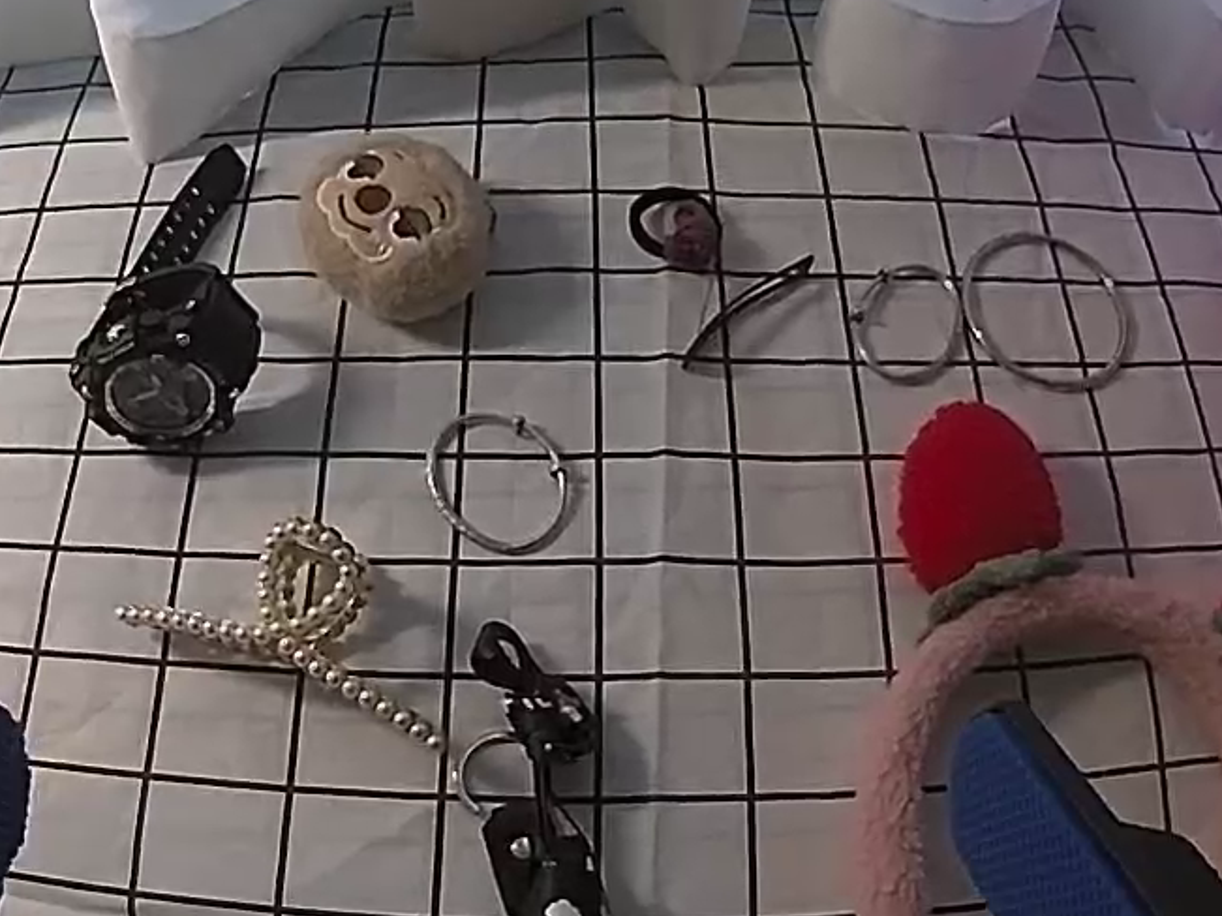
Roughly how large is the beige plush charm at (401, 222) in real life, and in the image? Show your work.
Real size ≈ 6.3 cm
Opposite edges: (335, 289), (458, 166)
Size in pixels = √((458 − 335)² + (289 − 166)²) = 174 px
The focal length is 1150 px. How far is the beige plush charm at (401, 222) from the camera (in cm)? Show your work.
Depth = focal length × real size / size in pixels = 1150 × 6.3 / 174 = 41.6 cm
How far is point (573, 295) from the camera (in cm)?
43.1
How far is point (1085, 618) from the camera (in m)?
0.32
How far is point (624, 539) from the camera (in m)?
0.38
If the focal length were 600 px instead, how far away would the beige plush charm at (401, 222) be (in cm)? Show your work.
Depth = focal length × real size / size in pixels = 600 × 6.3 / 174 = 21.7 cm
